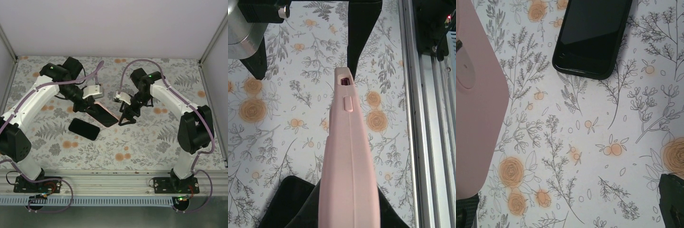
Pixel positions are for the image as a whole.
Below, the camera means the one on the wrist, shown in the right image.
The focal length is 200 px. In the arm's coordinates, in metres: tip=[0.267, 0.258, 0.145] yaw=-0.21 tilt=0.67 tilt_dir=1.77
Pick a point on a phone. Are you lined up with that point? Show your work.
Phone: at (592, 35)
Going straight down, the gripper lands at: (609, 165)
Offset right in the image ≈ -0.012 m
Offset up in the image ≈ 0.149 m
Image right, in the arm's axes = (cos(yaw), sin(yaw)) = (cos(-0.21), sin(-0.21)) = (0.978, -0.208)
Image up, in the arm's axes = (-sin(yaw), cos(yaw)) = (0.208, 0.978)
Move = offset right × image right + offset up × image up = -0.012 × (0.978, -0.208) + 0.149 × (0.208, 0.978) = (0.019, 0.148) m
New position = tip + move = (0.267, 0.258) + (0.019, 0.148) = (0.286, 0.406) m
Length of the move = √(0.019² + 0.148²) = 0.149 m
Lined up (within 0.02 m)? 0.149 ≥ 0.02, so no
